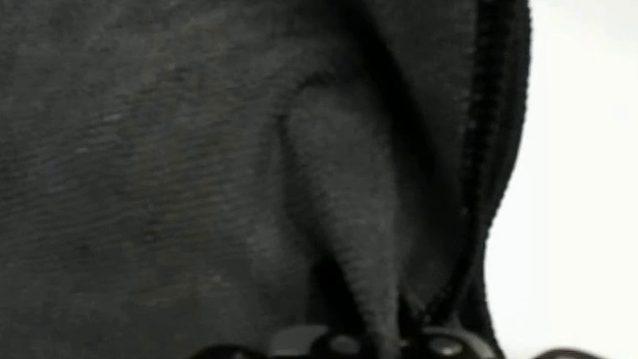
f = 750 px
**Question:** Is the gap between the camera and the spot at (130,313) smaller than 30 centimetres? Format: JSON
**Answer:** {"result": true}

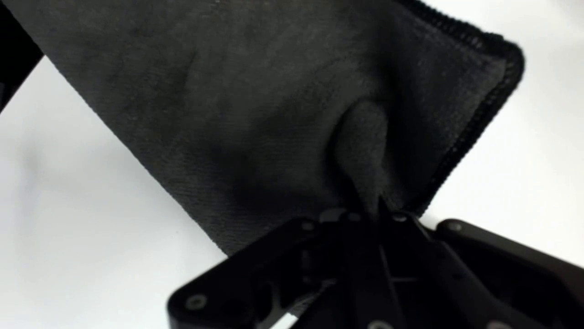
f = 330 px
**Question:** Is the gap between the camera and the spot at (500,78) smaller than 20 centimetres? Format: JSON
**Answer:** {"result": true}

